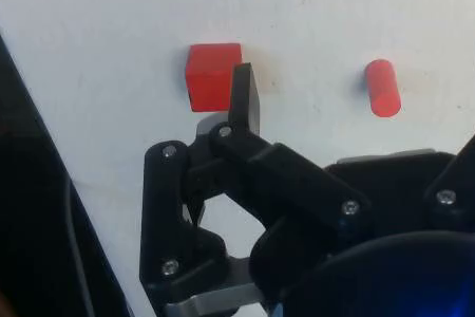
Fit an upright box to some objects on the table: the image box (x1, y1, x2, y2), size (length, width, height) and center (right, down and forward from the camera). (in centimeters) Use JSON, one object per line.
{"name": "red cylinder", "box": [365, 59, 401, 117], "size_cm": [2.8, 2.6, 6.3], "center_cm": [14.3, -7.2, 62.6]}

